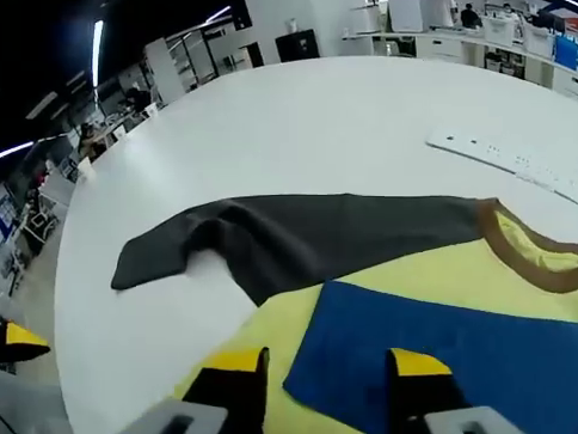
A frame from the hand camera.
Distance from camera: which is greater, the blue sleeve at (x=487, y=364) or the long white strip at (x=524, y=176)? It's the long white strip.
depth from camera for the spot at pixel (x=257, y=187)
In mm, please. 304 millimetres.
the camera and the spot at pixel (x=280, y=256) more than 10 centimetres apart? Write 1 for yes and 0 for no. 1
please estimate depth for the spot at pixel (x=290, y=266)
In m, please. 0.196 metres from the camera.
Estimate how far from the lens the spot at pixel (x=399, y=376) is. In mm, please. Roughly 73 millimetres.
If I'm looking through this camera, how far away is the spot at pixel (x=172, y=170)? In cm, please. About 44.6 centimetres.
